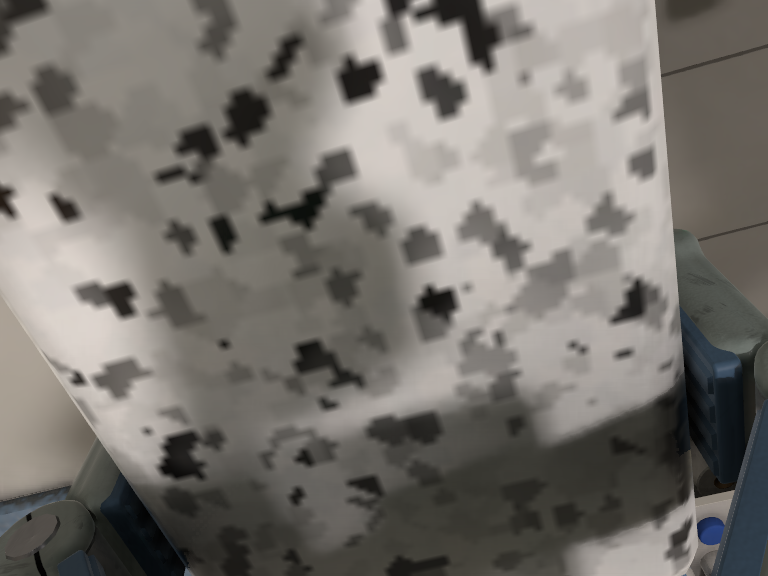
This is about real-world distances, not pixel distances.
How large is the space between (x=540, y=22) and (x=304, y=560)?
83 millimetres

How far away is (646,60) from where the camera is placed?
0.066 m

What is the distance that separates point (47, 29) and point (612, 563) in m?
0.106

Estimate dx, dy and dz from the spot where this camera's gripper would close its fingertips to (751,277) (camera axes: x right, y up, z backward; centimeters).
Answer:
(72.7, 3.4, -114.1)

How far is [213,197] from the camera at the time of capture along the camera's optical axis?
2.78 inches

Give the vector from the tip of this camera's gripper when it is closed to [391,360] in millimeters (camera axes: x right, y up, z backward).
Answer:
(-3, 4, 44)

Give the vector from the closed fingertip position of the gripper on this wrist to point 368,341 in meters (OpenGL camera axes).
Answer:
(-0.006, 0.007, 0.046)

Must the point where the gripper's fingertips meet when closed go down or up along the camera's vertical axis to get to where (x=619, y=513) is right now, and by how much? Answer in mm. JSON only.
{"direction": "down", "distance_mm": 21}

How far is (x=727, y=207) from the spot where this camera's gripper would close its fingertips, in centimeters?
125.7

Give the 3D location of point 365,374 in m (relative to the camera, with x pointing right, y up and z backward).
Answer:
(-0.002, -0.011, -0.083)

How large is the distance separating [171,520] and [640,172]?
0.081m

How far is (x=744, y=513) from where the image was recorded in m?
0.064

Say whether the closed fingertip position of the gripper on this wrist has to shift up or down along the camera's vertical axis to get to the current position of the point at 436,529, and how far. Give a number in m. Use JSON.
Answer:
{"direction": "down", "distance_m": 0.024}

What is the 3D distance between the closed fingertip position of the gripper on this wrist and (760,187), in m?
1.275

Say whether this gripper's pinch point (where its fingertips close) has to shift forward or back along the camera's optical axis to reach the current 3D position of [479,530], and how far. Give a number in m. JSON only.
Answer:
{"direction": "back", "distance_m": 0.029}

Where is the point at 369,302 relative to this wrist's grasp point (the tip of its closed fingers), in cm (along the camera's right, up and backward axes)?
(-0.6, 1.2, 4.9)

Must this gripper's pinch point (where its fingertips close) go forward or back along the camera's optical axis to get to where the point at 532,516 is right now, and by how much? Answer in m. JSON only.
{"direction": "back", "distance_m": 0.030}

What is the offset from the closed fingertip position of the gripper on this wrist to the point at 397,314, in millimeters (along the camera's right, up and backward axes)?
(-3, 10, 48)

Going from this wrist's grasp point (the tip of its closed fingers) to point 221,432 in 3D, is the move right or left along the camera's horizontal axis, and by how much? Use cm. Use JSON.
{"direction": "left", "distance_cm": 2.7}

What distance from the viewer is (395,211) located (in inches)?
2.83
